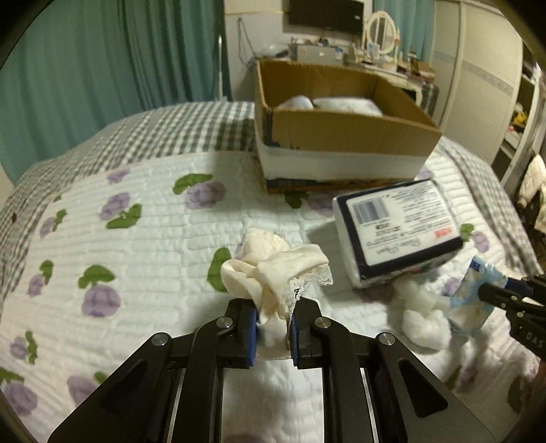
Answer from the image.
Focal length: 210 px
(1) Find the open cardboard box and give the pixel. If it isn't there, say "N/A".
Solution: <341, 125>
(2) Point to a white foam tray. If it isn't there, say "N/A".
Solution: N/A
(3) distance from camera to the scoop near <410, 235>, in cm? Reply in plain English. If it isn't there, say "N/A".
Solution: N/A
(4) What distance separates the spot at <147, 87> from the spot at <405, 248>, in cm? Reply in plain English.
Solution: Best guess: 223.0 centimeters.
